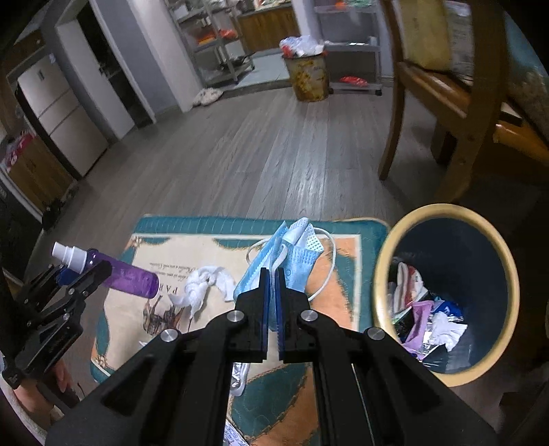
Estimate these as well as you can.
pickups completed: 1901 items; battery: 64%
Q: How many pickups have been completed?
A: 1901 items
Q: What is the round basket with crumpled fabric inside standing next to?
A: The round basket is next to the patterned rug.
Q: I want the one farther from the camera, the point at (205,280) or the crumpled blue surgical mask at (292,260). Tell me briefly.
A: That would be the point at (205,280).
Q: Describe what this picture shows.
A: A robot's black gripper is over a patterned rug with a light blue face mask and other small items, with a second gripper by a purple bottle on the left and a round basket of crumpled fabric on the right.
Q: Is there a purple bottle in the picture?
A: Yes, there is a purple bottle on the left side.
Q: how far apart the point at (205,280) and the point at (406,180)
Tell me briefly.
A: ~67 cm
